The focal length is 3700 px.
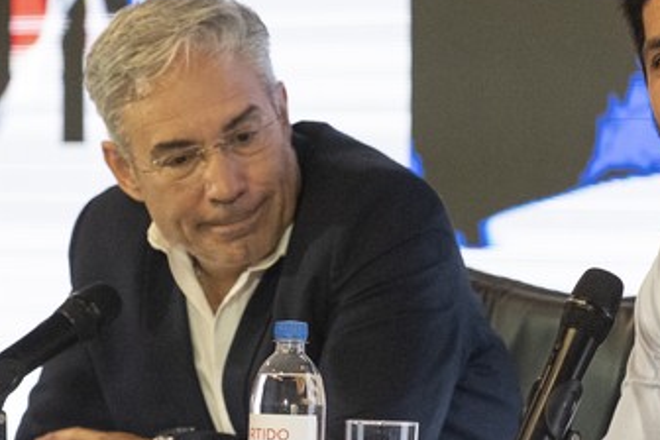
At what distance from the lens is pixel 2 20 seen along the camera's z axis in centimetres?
848

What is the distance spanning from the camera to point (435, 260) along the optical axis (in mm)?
5498

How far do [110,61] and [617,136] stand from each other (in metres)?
2.11

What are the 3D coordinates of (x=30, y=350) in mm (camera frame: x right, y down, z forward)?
(-375, 164, 4642)

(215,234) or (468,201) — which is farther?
(468,201)

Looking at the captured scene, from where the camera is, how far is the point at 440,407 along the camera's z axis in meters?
5.32

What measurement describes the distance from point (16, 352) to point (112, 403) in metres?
1.24

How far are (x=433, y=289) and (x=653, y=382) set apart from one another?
0.37 m

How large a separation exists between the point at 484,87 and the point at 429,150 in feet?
0.62

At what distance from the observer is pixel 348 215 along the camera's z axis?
548 centimetres

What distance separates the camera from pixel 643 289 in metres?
5.35

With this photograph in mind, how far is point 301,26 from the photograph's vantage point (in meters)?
8.01

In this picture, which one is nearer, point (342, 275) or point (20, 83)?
point (342, 275)

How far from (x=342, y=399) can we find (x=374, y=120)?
2706mm

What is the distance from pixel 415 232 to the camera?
549cm

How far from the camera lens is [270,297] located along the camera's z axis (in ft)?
18.2

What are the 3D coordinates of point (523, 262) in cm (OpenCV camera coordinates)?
(40, 9, 757)

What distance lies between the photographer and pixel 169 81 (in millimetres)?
5458

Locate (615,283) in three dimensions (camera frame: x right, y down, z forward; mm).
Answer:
(309, 69, 3989)

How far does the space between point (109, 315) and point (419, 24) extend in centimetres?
292
